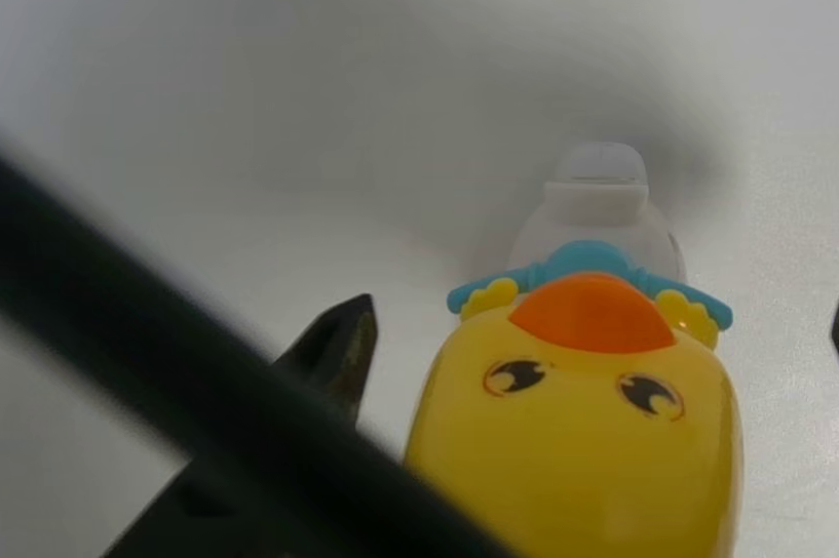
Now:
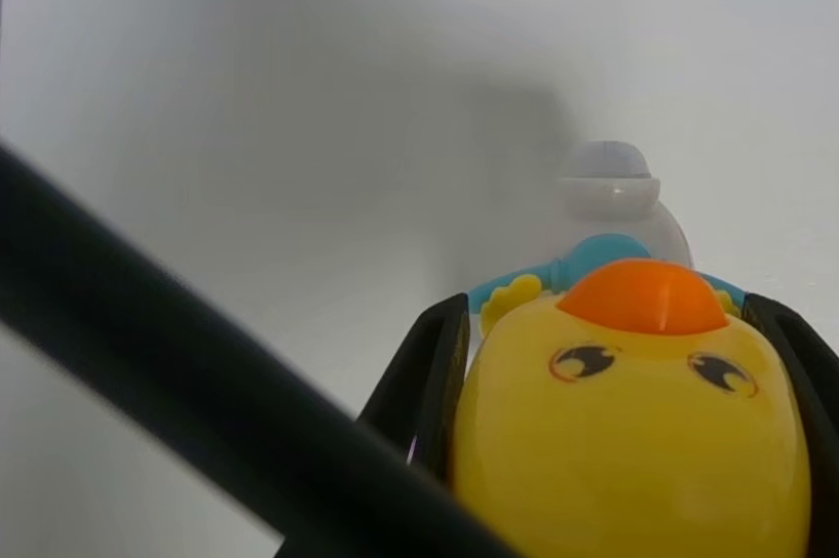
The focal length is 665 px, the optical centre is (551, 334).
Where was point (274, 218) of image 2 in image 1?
[247, 122]
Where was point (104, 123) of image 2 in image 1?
out of view
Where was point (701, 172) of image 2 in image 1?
[783, 70]
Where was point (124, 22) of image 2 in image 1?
out of view
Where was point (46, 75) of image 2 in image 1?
out of view
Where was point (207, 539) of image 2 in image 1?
hidden
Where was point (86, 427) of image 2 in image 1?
[40, 368]
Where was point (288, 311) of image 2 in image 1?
[267, 237]
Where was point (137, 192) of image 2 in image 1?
[79, 86]
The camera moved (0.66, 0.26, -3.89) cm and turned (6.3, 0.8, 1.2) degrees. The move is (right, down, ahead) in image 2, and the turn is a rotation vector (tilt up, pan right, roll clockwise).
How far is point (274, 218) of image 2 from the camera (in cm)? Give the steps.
Match in image 1: (247, 122)
Lens distortion: small
With the camera's turn undone = (247, 122) rotated by (-6.3, -0.8, -1.2) degrees = (241, 205)
Parallax in x = 241 - 274 = -33 px
Pixels from centre = 241 - 551 = -310 px
Depth = (focal length * move right - pixels from centre * move ahead) / parallax = (665 * 0.66 - (-310) * (-3.89)) / (-33) = (438.9 - 1205.9) / (-33) = -767 / (-33) = 23.2 cm
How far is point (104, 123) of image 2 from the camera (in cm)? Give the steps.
Match in image 1: out of view, so can't triangulate
Estimated depth ≈ 22.7 cm
